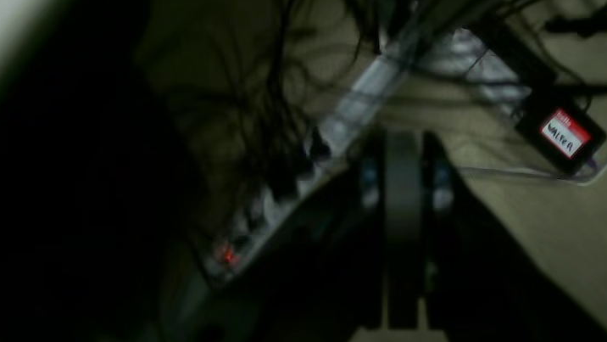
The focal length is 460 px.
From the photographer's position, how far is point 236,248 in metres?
0.80

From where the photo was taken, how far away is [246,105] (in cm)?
83.3

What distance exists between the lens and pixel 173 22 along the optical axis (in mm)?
823

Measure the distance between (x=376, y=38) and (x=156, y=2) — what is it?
36.8cm

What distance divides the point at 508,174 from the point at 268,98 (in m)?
0.47

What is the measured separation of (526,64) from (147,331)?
0.85 m

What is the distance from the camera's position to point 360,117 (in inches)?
30.20

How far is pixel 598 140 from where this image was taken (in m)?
0.70

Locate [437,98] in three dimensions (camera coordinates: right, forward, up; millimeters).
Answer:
(246, 819, 135)

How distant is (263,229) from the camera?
78.8 centimetres

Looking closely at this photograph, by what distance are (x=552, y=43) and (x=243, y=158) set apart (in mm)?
610

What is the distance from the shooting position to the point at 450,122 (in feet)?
2.70

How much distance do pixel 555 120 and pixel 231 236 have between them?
0.58 metres

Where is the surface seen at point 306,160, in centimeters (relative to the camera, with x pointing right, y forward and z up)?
(0.8, 76.0, 1.7)

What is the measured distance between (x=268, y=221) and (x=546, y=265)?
561 millimetres

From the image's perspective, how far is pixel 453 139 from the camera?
2.717 feet

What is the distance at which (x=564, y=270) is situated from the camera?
2.827 feet

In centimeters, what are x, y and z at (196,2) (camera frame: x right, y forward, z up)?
(-17.2, 81.1, 27.9)
